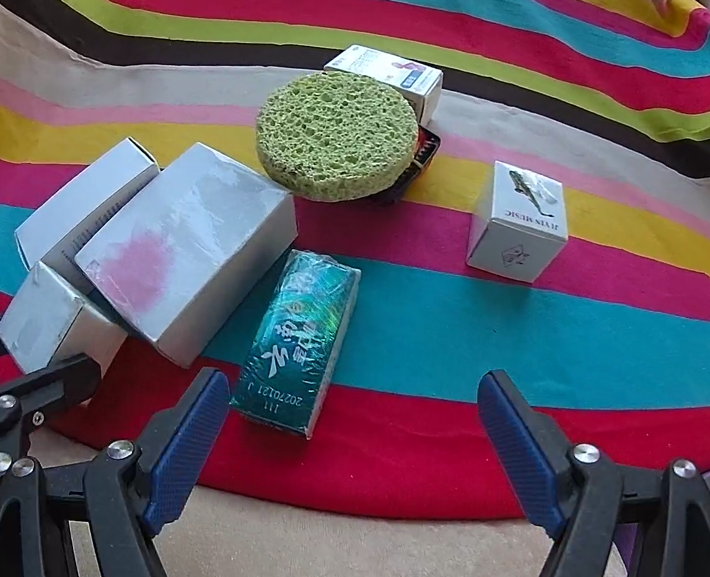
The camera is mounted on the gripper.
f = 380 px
What's the distance from my viewpoint to the surface at x=88, y=144, in mm?
In camera coordinates, the surface at x=88, y=144 has a depth of 217 mm.

distance from the surface at x=88, y=144 to the surface at x=415, y=8, in mm?
The 3D distance between the surface at x=88, y=144 and the surface at x=415, y=8 comes to 339 mm.

depth of the surface at x=618, y=316
[mm]
The picture puts the surface at x=618, y=316 at a depth of 184 mm.

What's the camera's distance to the surface at x=92, y=17, in mm?
Along the camera's viewing axis, the surface at x=92, y=17 is 240 mm out.

What's the camera's distance to the surface at x=346, y=404, in mm?
The distance between the camera and the surface at x=346, y=404 comes out to 155 mm.

Estimate how far from the lens the surface at x=415, y=8 is. [mm]
Along the camera's viewing axis, the surface at x=415, y=8 is 318 mm out.

